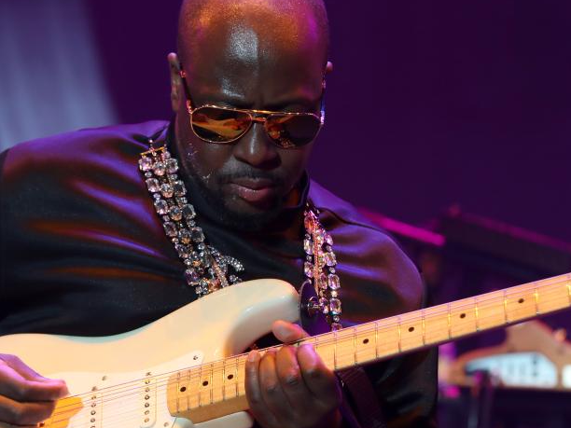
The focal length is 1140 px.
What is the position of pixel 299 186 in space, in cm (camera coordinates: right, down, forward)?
(4, -7, 307)

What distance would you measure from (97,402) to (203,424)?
27 centimetres

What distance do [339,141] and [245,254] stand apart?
12.4 ft

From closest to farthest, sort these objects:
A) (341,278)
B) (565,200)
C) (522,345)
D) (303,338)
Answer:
1. (303,338)
2. (341,278)
3. (522,345)
4. (565,200)

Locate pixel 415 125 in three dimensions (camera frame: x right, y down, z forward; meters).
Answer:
(0.75, -0.51, 6.70)

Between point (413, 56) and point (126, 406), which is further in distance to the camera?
point (413, 56)

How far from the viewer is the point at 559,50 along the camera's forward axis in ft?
21.5

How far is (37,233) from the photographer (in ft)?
9.51

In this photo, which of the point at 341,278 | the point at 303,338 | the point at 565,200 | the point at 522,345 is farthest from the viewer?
the point at 565,200

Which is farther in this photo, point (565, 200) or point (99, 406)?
point (565, 200)

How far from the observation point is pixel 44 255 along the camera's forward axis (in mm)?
2895

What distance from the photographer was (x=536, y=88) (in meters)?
6.60

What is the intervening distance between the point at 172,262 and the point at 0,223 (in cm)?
46

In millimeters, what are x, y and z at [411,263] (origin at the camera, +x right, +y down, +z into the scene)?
(334, 131, 3052)

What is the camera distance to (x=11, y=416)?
8.12 ft

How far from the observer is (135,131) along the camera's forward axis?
3160 mm

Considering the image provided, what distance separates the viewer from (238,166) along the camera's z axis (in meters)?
2.81

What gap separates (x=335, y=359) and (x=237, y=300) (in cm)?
30

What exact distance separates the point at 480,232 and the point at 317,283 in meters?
1.20

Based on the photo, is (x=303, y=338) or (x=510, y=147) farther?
(x=510, y=147)

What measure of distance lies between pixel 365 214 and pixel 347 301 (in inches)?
25.9

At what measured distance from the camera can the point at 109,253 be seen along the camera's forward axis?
288cm

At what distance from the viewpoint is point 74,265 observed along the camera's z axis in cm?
289
